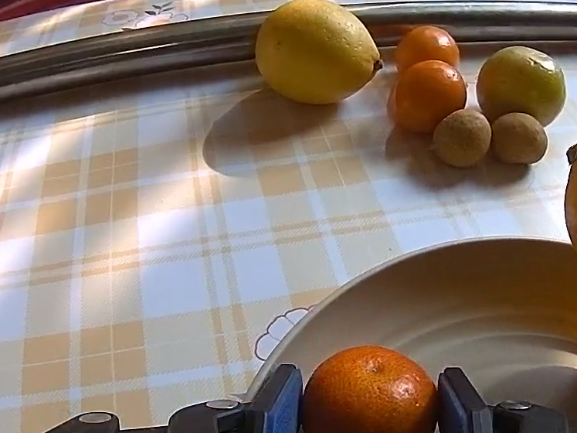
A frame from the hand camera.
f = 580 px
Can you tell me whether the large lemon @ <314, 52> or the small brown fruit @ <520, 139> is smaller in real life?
small brown fruit
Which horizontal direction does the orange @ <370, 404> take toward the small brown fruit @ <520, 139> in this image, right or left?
right
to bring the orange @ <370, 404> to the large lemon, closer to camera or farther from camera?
farther
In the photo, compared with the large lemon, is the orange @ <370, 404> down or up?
down
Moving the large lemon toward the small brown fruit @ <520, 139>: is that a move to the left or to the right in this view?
right
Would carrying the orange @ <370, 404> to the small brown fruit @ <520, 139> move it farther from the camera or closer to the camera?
farther
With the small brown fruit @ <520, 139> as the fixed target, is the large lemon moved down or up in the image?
down
